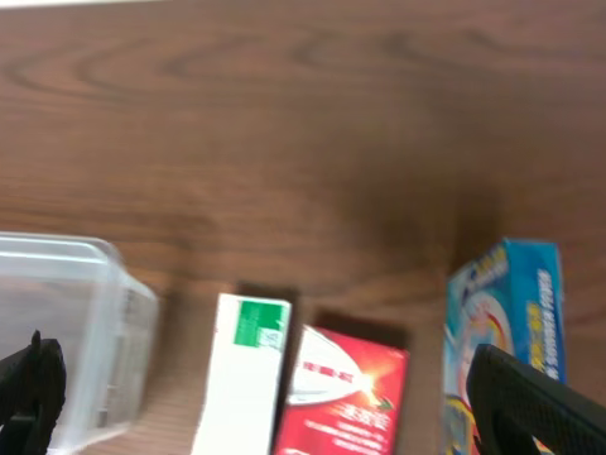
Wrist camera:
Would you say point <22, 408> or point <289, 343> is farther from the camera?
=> Point <289, 343>.
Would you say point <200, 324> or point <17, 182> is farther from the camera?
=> Point <17, 182>.
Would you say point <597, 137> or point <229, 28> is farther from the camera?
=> Point <229, 28>.
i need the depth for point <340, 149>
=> 14.5 inches.
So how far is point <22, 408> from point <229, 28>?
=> 17.1 inches.
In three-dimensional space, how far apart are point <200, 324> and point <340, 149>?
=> 7.5 inches.
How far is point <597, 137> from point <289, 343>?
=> 11.9 inches.
